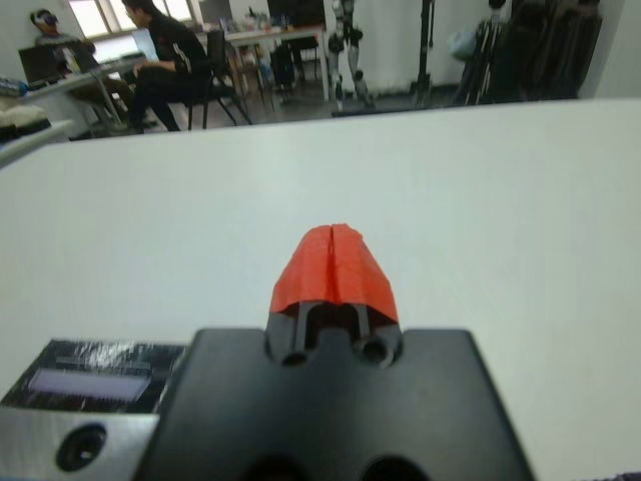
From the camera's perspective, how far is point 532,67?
86.48 inches

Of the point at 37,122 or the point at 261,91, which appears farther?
the point at 261,91

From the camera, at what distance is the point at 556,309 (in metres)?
0.207

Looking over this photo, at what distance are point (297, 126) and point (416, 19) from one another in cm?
314.2

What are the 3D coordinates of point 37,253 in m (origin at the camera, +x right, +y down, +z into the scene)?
(-0.344, -0.007, 0.345)

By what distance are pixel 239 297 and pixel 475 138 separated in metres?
0.408

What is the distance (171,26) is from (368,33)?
1.796 m

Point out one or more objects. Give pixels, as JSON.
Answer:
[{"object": "lid", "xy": [96, 384]}]

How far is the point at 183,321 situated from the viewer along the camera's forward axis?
0.784 ft

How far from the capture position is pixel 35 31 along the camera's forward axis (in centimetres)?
266.8

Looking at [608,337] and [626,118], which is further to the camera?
[626,118]

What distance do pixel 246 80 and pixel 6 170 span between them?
142.02 inches

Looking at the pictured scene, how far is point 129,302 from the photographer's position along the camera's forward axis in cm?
26.2

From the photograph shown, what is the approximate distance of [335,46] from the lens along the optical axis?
2.748 metres

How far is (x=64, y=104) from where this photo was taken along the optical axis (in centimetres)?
276.4

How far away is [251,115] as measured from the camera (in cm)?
323.2

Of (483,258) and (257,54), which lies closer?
(483,258)

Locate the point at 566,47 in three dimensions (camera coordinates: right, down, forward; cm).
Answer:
(165.9, -148.7, 203.9)
